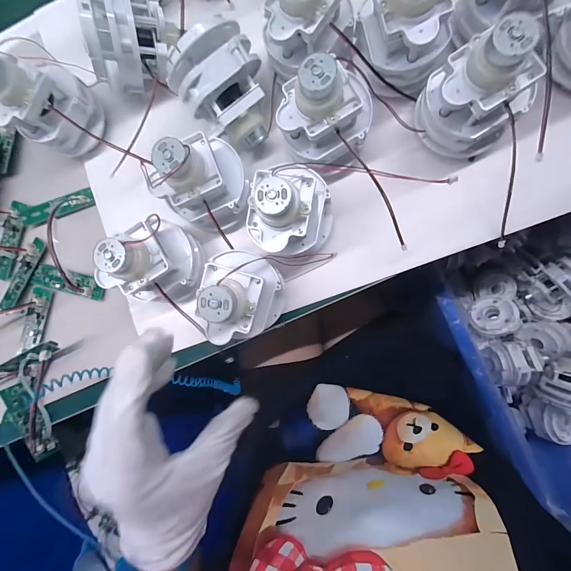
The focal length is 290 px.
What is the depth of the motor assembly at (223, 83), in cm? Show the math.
Edges: (235, 20), (235, 145)
True size ≈ 10.1 cm
Apparent size = 145 - 20 = 125 px
Depth = focal length * true size / apparent size = 290 * 10.1 / 125 = 23.4 cm
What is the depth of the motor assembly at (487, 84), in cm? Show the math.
Edges: (423, 143), (541, 26)
True size ≈ 11.6 cm
Apparent size = sqrt((541 - 423)^2 + (143 - 26)^2) = 166 px
Depth = focal length * true size / apparent size = 290 * 11.6 / 166 = 20.3 cm
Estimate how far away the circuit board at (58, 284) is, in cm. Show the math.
Edges: (34, 273), (104, 292)
True size ≈ 7.4 cm
Apparent size = sqrt((104 - 34)^2 + (292 - 273)^2) = 73 px
Depth = focal length * true size / apparent size = 290 * 7.4 / 73 = 29.4 cm
